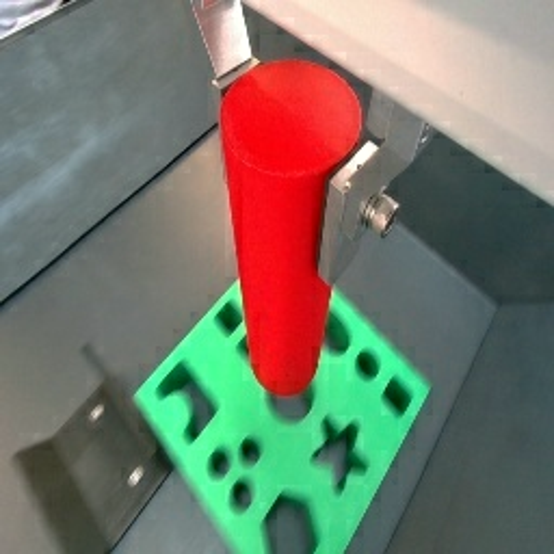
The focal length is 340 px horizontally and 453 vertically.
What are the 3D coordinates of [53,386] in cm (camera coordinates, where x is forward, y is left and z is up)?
(41.1, 26.8, -10.1)

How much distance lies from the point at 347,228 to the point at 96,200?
492 millimetres

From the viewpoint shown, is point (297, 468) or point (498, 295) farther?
point (498, 295)

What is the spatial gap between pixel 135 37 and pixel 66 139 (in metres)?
0.164

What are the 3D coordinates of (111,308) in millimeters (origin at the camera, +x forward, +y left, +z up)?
(457, 216, -32)

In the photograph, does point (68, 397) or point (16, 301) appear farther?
point (16, 301)

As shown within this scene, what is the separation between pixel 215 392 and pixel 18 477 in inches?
9.08

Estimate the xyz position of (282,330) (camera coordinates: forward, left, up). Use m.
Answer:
(0.173, -0.006, -0.020)

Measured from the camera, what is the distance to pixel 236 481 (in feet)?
1.092

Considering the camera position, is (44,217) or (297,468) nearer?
(297,468)

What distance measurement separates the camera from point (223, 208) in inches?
20.94

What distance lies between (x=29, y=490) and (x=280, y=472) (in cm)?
24.9

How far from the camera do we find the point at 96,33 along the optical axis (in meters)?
0.502

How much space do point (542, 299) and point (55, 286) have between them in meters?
0.649

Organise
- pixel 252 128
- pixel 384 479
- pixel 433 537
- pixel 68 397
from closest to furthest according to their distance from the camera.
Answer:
pixel 252 128 → pixel 433 537 → pixel 384 479 → pixel 68 397

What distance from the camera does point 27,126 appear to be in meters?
0.461

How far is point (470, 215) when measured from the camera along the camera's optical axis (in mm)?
444

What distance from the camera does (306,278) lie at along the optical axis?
0.145 m

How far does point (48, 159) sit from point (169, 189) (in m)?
0.168

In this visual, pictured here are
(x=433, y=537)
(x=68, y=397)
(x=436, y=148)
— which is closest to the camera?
(x=433, y=537)

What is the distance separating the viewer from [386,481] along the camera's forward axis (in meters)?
0.378

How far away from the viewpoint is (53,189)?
0.477 metres

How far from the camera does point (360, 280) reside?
0.486 m
